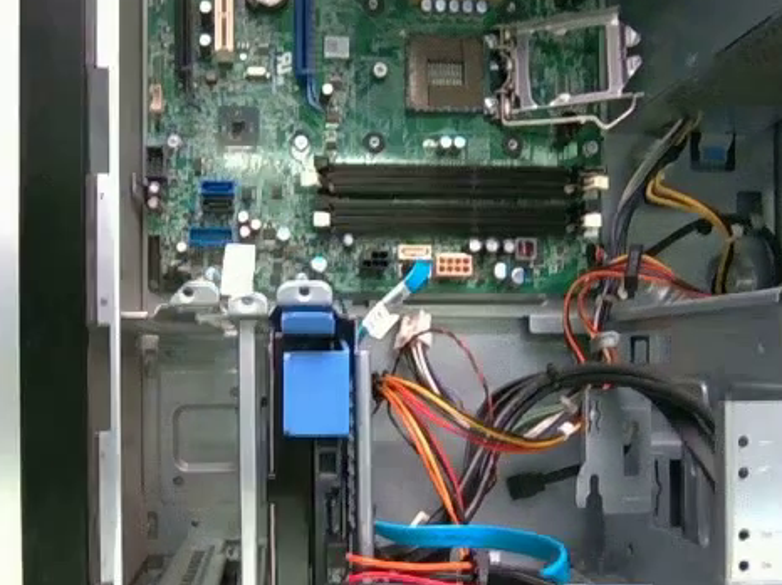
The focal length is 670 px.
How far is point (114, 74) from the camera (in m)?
0.20
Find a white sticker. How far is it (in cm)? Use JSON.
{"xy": [239, 262], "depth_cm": 29.0}
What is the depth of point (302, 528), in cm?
21.3
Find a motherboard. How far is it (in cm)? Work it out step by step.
Location: (331, 91)
Opposite edges: (148, 120), (586, 120)
Size in the image = 586 − 148 = 438 px
Actual size ≈ 22.8 cm
Depth = focal length × actual size ÷ size in the image = 670 × 22.8 ÷ 438 = 34.9 cm
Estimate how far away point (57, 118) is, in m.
0.19
